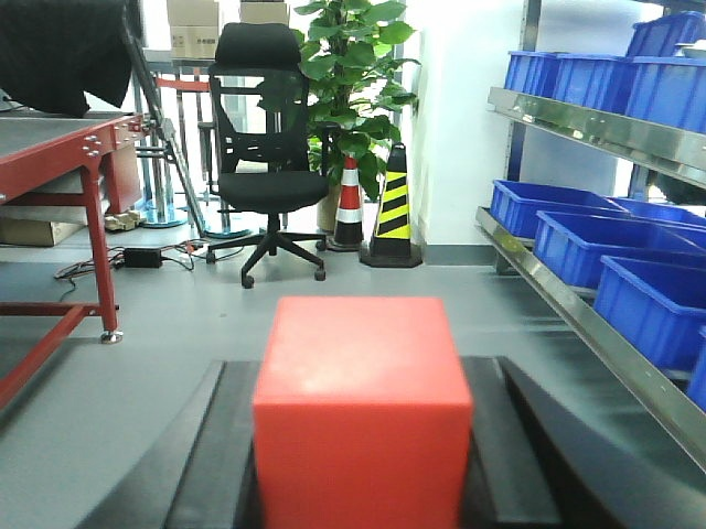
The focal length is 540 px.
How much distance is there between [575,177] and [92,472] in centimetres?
229.5

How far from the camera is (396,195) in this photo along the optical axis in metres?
2.742

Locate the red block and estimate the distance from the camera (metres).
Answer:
(363,413), 0.077 metres

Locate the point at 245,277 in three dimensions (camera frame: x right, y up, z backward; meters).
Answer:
(-0.491, -0.144, -2.516)

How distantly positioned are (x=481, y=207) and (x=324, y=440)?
253.4 centimetres

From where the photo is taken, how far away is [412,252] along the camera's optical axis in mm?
2878

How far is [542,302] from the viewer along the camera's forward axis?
2420 millimetres

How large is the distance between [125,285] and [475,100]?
183.7 cm

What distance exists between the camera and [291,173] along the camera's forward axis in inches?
107.44

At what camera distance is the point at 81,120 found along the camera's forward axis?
2.057 metres

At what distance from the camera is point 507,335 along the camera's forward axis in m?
2.145

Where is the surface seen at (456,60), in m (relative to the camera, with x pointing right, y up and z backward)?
(0.471, 0.844, -2.486)

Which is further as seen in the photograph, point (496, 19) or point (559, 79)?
point (496, 19)

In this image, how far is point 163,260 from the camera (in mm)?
2811

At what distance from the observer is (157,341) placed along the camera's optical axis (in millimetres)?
2071

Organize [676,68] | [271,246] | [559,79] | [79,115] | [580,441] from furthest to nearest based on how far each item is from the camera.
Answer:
[271,246], [79,115], [559,79], [676,68], [580,441]

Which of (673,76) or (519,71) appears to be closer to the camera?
(673,76)

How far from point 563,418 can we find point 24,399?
1996 millimetres
